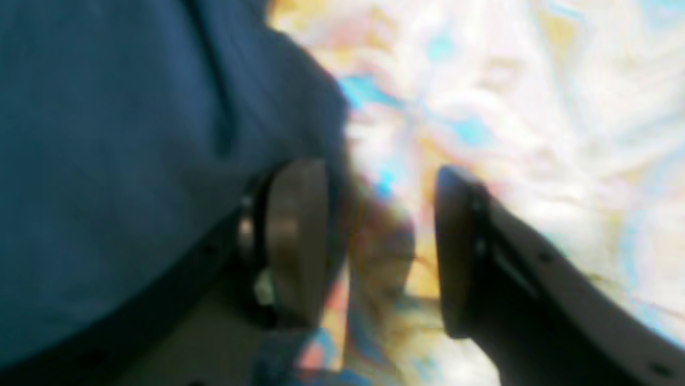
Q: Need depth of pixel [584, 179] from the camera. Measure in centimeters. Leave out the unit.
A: 12.8
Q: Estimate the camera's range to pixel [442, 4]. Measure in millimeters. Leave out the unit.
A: 139
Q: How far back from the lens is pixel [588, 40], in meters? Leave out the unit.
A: 0.127
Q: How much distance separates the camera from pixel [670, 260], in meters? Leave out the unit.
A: 0.121
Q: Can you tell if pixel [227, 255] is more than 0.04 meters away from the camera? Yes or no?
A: yes
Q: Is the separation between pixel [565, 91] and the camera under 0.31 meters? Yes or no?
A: yes
